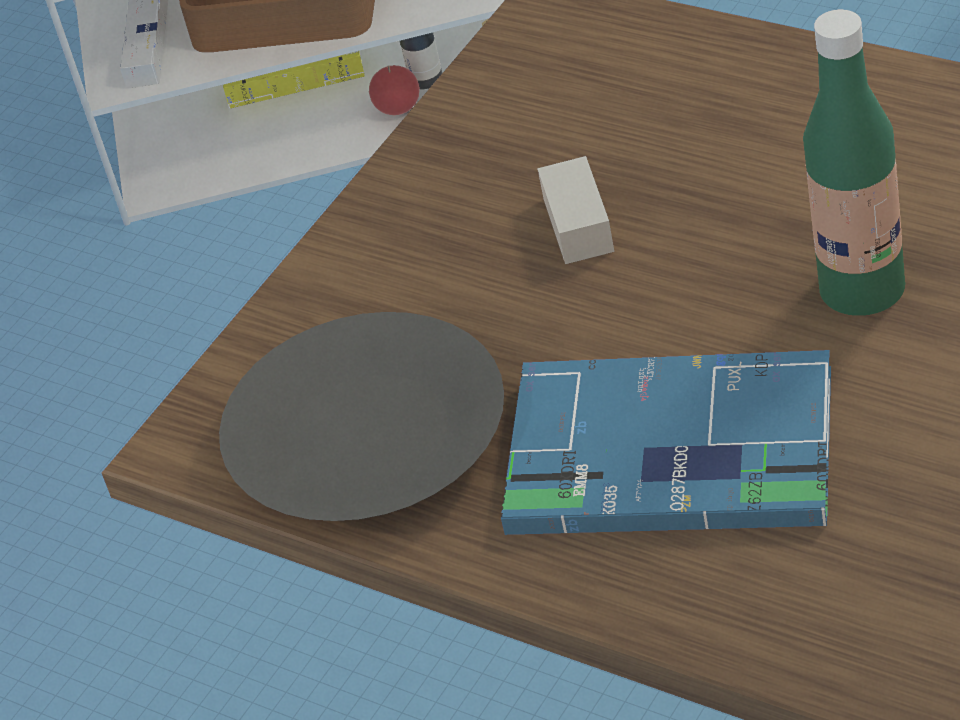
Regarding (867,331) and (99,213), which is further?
(99,213)

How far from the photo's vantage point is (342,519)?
1727 mm

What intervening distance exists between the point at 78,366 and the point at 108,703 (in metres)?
0.549

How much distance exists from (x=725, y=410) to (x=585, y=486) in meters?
0.111

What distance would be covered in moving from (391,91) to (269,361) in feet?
5.291

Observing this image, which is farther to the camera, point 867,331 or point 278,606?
point 278,606

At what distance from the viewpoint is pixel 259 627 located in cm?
287.5

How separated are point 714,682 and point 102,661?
1.392 metres

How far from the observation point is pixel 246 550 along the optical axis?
296.1 centimetres

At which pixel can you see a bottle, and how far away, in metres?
(852, 177), 1.730 metres

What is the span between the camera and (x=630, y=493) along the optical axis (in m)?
1.712

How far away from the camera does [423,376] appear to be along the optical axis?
1.839 m

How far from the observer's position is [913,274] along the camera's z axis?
6.029 feet

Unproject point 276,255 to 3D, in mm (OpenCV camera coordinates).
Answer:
(-258, -133, 3320)

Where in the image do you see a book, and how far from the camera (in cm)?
(670, 444), 173.7 cm

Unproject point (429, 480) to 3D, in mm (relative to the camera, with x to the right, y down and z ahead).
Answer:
(-34, 81, 1756)

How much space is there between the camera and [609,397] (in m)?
1.778

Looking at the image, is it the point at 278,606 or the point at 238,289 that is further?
the point at 238,289

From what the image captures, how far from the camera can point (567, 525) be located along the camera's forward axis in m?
1.713
